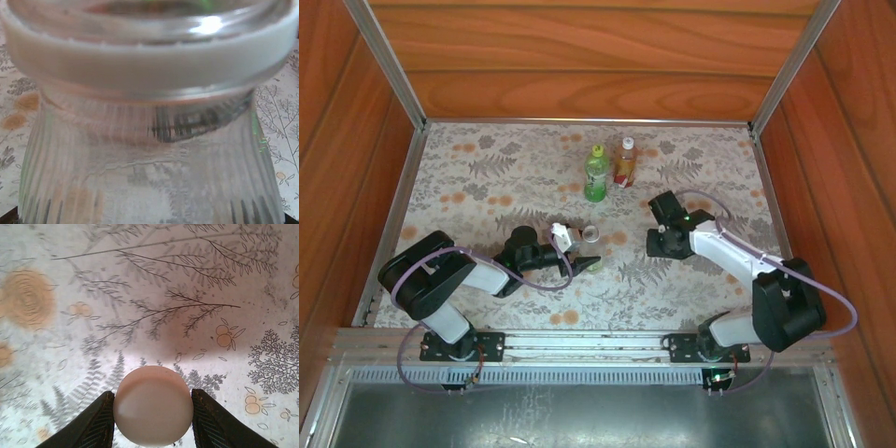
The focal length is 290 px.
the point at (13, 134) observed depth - 30.4 cm
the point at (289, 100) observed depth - 37.7 cm
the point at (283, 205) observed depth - 24.2 cm
